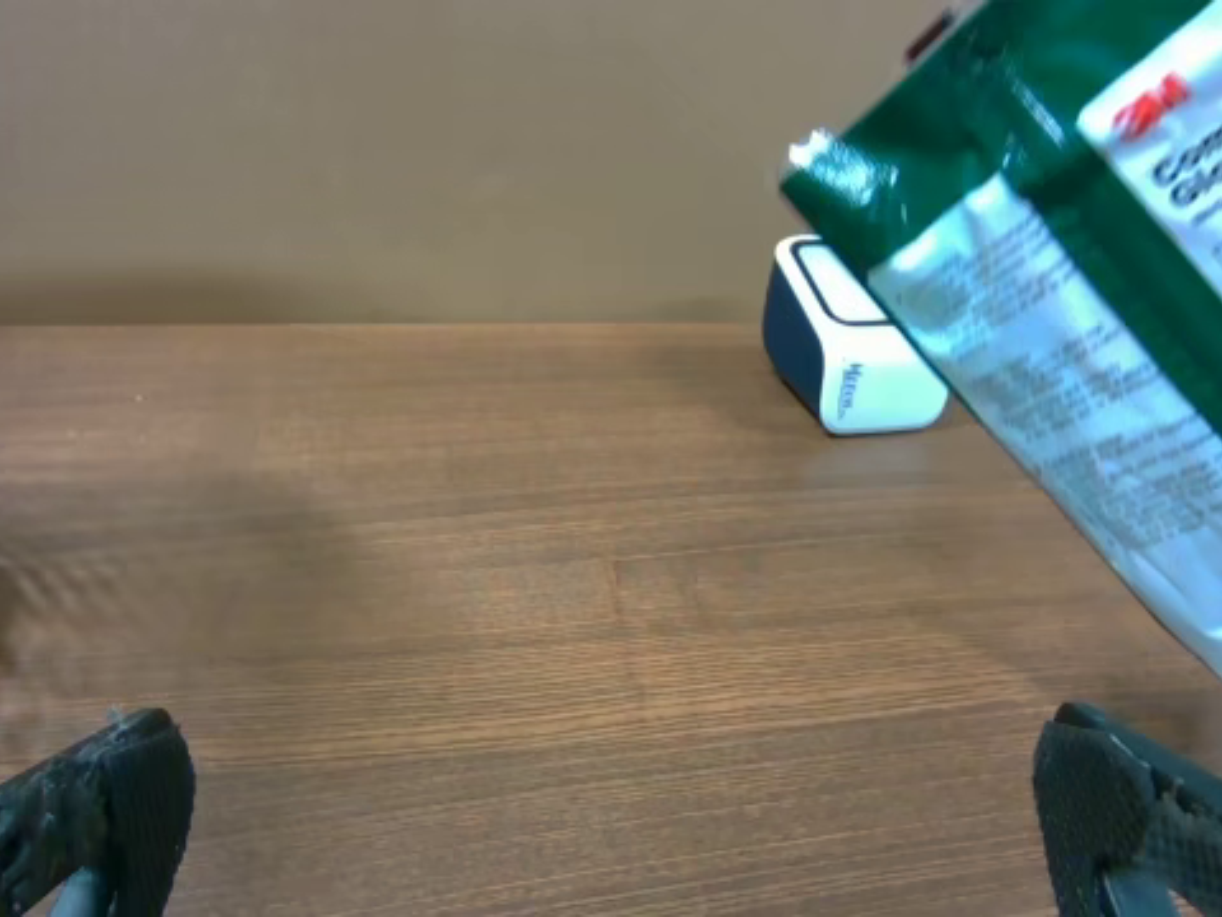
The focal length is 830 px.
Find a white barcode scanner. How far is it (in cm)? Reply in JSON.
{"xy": [851, 368], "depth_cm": 47.6}
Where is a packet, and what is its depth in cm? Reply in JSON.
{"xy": [1116, 205], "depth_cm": 20.2}
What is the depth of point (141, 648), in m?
0.32
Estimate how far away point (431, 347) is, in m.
0.56
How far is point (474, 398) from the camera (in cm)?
50.7
